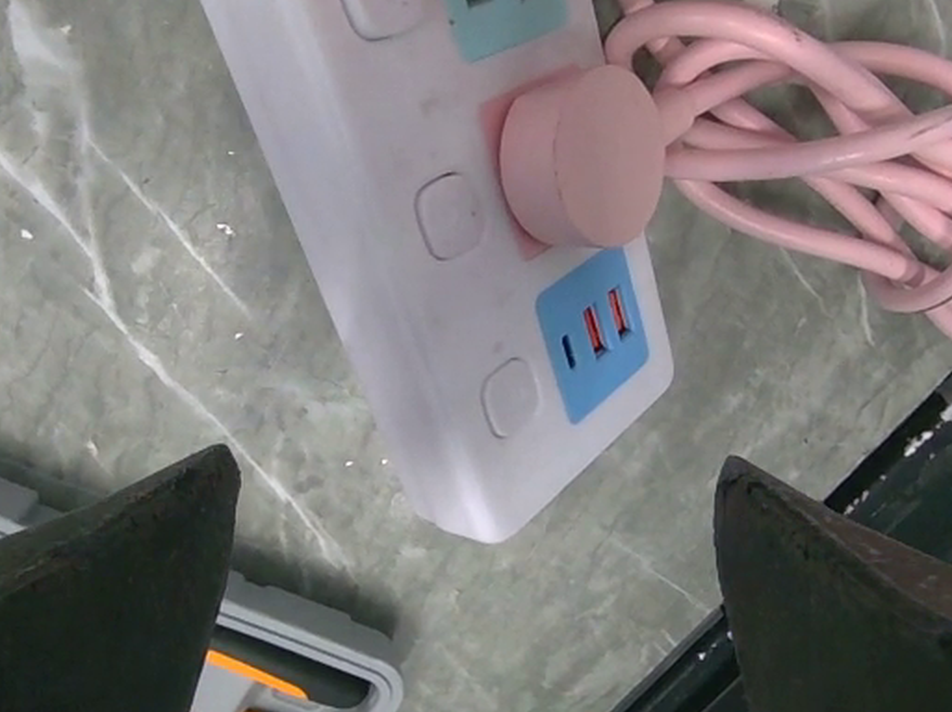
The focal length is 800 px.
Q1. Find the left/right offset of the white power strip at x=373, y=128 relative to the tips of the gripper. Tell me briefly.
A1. Just about 1.8 centimetres left.

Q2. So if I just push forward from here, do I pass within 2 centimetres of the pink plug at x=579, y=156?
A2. nope

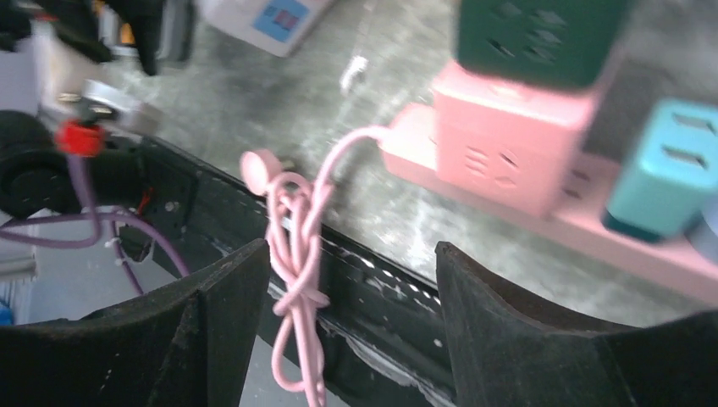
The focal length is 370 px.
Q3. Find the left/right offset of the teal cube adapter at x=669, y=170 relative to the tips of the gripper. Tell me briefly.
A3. Just about 11.3 centimetres right.

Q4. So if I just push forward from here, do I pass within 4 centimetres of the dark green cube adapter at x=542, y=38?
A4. nope

